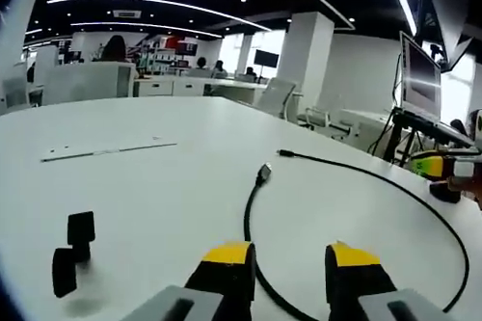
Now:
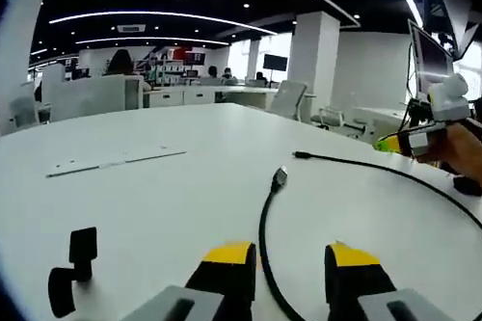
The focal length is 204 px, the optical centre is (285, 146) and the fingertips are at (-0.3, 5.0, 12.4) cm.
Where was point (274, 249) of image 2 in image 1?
[258, 238]
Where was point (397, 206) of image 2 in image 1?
[374, 207]
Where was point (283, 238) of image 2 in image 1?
[269, 232]
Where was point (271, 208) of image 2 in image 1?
[255, 201]
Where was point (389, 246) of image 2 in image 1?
[373, 244]
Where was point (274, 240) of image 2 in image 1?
[258, 232]
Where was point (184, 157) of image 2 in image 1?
[175, 149]
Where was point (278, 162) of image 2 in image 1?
[263, 158]
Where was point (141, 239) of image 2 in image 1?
[136, 225]
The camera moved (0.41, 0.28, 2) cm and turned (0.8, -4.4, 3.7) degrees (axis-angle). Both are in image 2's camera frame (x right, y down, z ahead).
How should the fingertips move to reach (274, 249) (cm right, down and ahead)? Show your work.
Same point in image 1: (258, 238)
Lens distortion: too large to triangulate
Depth by eye ~ 16.3 cm
Right of the camera ~ -1.0 cm
Down from the camera ~ 9.1 cm
Offset = (right, down, depth) - fingertips = (-1.0, 9.1, 16.3) - (-0.3, 5.0, 12.4) = (-0.7, 4.1, 3.9) cm
Would closing now pinch that exact spot? no
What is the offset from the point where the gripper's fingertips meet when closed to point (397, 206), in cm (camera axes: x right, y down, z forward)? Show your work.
Same point in image 1: (374, 207)
Lens distortion: too large to triangulate
Depth by eye ~ 24.2 cm
Right of the camera ~ 15.4 cm
Down from the camera ~ 8.4 cm
Offset = (right, down, depth) - fingertips = (15.4, 8.4, 24.2) - (-0.3, 5.0, 12.4) = (15.7, 3.4, 11.8) cm
Would closing now pinch that exact spot? no
